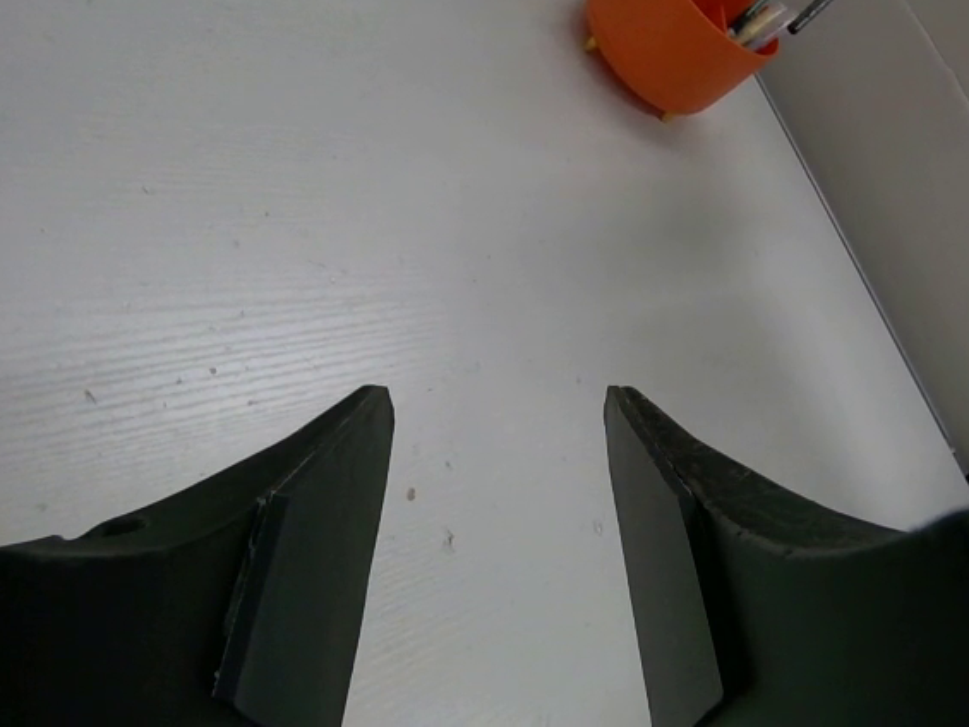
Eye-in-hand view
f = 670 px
Need to know: does aligning with the orange container at 676,57 require a leftward move of the jaws? no
how far till the fingertips are even with the orange container at 676,57 15.3 inches
